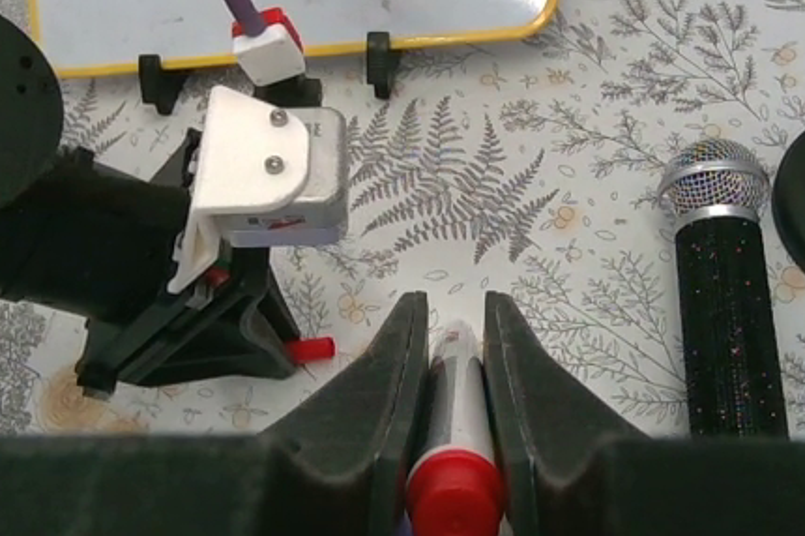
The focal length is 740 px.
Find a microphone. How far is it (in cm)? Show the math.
Pixel: (729, 291)
Opposite edges: (678, 293), (768, 286)
Span in the image = √((768 - 678)² + (293 - 286)²) = 90 px
True span ≈ 3.8 cm
Distance from the camera = focal length · true span / span in the image = 740 · 3.8 / 90 = 31.2 cm
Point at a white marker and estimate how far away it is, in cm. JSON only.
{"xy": [453, 403], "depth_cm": 9.7}
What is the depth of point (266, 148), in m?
0.230
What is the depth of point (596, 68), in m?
0.437
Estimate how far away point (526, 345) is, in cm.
11.7
